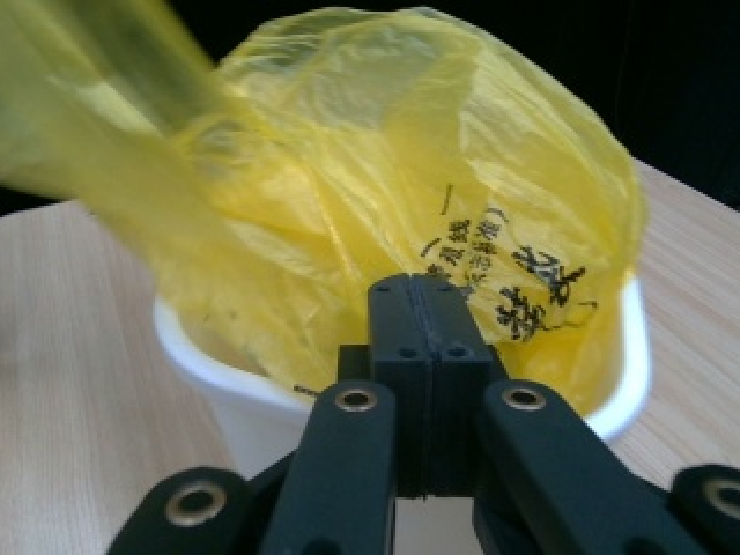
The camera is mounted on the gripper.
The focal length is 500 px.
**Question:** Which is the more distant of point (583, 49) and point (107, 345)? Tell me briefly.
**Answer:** Point (583, 49) lies farther out.

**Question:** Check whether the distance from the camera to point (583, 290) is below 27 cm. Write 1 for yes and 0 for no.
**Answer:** 1

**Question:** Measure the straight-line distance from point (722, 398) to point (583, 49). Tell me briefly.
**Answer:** Straight line: 128.4 cm.

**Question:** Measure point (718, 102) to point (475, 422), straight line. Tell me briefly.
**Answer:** Just about 160.6 cm.

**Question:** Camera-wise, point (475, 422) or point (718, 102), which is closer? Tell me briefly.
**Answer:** Point (475, 422) sits closer.

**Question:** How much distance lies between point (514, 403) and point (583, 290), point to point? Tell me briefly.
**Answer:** About 6.4 cm apart.

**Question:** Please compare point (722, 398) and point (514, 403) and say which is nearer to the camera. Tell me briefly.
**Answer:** That's point (514, 403).

